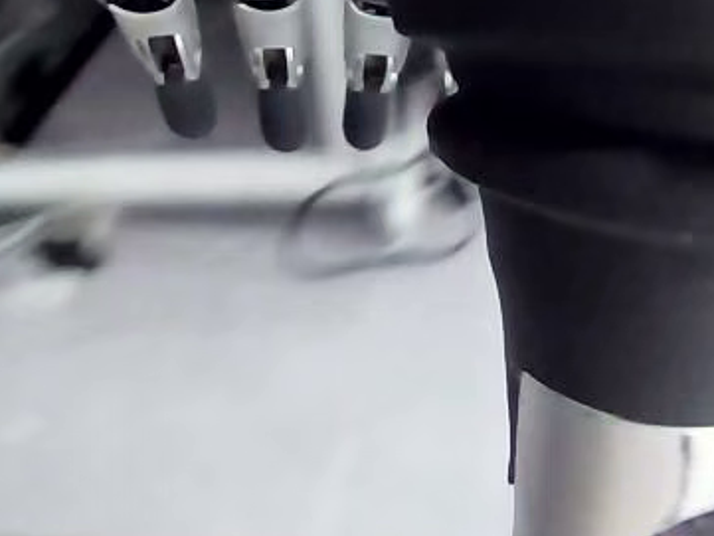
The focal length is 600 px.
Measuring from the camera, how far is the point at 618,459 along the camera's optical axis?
0.074 m

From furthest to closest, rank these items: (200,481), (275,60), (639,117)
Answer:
1. (200,481)
2. (275,60)
3. (639,117)

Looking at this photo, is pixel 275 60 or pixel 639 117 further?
pixel 275 60

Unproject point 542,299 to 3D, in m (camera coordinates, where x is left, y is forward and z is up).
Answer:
(-0.024, 0.076, -0.004)

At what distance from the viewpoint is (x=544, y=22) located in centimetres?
5.5

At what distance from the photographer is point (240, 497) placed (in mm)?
551

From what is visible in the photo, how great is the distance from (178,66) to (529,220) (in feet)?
0.399

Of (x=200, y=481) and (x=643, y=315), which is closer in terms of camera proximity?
(x=643, y=315)

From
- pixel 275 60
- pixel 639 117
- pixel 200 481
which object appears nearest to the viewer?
pixel 639 117

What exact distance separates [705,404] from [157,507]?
1.894 feet

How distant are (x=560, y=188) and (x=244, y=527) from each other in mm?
542

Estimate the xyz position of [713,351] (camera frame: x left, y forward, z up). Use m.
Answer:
(-0.037, 0.063, -0.008)

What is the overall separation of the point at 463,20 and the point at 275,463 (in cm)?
55.7

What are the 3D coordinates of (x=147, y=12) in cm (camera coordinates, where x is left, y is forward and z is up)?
(4.6, 12.6, 5.6)

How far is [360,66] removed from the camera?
0.522 feet

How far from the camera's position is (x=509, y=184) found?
0.221ft

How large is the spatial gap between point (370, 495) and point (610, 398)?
50.0cm

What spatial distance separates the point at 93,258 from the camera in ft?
2.566

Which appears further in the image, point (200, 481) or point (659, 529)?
point (200, 481)

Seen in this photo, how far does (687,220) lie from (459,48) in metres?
0.029

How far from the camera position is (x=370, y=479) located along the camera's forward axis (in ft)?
1.793

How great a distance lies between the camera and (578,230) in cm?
6.8

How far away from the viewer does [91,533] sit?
548 mm
